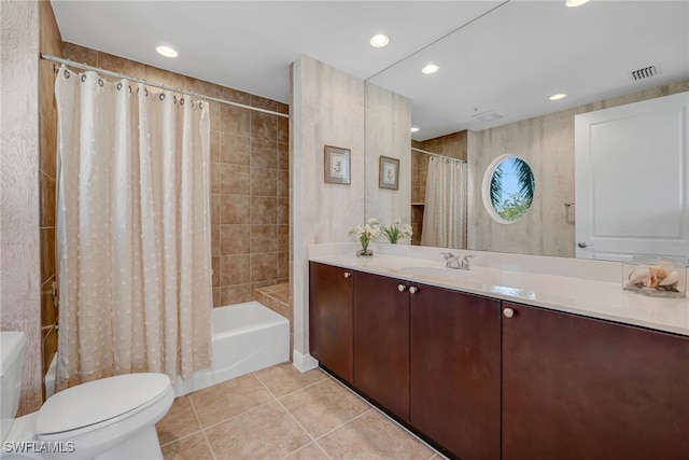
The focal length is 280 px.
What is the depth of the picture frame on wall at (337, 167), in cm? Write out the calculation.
Edge pixels: (337, 146), (337, 184)
Physical span ≈ 30.5 cm
Span in pixels = 184 - 146 = 38 px
Distance from the camera = focal length × physical span / span in pixels = 280 × 30.5 / 38 = 224.7 cm
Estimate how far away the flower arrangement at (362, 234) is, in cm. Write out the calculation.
Edge pixels: (358, 225), (371, 254)
Physical span ≈ 25.6 cm
Span in pixels = √((371 - 358)² + (254 - 225)²) = 32 px
Distance from the camera = focal length × physical span / span in pixels = 280 × 25.6 / 32 = 224.0 cm
